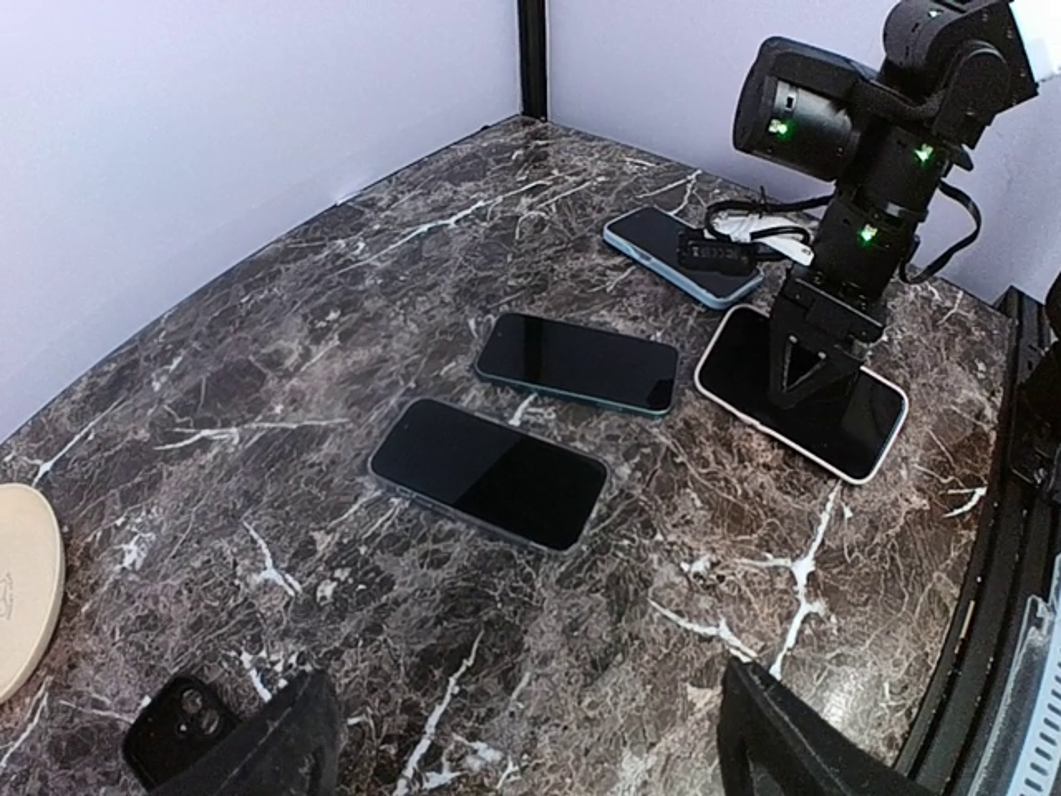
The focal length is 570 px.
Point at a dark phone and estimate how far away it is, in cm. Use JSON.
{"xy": [605, 368], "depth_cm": 41.6}
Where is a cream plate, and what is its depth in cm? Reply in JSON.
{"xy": [30, 543], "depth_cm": 32.2}
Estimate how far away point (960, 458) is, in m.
0.348
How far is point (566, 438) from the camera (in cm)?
38.6
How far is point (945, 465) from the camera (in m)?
0.346
